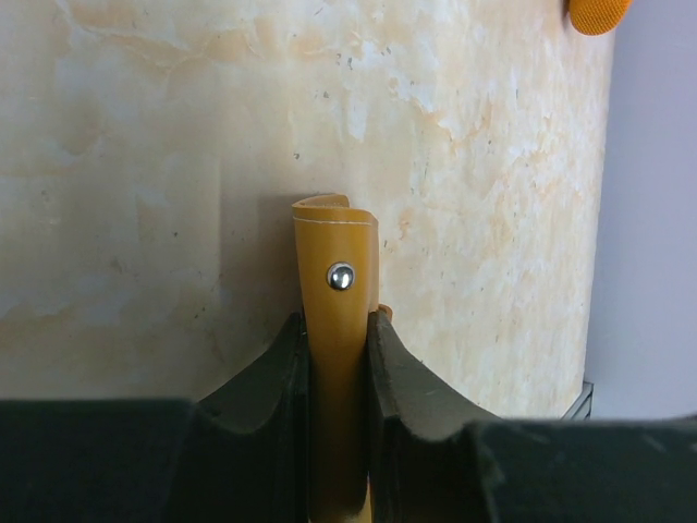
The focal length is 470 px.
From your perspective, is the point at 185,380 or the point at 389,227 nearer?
the point at 185,380

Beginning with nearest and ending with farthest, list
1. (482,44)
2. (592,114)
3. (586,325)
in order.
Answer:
(482,44) → (592,114) → (586,325)

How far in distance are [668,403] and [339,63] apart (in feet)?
2.259

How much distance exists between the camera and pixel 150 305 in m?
0.116

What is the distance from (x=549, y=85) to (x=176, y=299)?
1.212ft

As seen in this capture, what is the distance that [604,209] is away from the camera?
66.6 cm

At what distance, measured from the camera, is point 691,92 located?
60.9 centimetres

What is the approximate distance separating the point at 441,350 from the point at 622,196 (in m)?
0.531

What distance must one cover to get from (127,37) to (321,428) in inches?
3.97

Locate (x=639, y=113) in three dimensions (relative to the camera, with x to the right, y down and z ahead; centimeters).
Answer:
(39.5, -20.0, 64.1)

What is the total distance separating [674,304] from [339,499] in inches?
26.36

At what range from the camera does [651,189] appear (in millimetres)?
634

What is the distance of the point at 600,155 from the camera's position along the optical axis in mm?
600

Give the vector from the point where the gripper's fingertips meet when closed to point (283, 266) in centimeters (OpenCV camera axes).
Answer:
(-1.8, -1.8, 0.4)

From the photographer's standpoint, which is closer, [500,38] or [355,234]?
[355,234]

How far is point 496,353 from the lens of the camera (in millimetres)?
335

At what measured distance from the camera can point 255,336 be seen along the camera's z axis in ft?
0.477

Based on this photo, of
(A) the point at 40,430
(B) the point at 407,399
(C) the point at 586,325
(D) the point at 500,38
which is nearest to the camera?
(A) the point at 40,430

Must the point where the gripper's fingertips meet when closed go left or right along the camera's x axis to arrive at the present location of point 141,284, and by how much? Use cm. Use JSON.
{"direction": "left", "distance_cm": 4.7}

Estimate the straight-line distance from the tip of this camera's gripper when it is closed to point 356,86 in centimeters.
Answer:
8.9

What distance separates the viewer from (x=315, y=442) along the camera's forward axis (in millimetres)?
112

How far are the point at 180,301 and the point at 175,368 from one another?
0.018 m

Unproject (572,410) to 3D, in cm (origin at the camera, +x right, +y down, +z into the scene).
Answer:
(28.3, 18.8, 59.8)

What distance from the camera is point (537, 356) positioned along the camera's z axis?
1.417ft

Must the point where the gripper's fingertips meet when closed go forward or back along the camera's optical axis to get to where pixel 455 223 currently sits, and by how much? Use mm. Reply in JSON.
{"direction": "forward", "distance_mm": 109}

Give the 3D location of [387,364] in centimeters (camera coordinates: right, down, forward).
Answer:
(0.8, 2.1, 9.9)

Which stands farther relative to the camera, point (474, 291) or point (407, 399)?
point (474, 291)
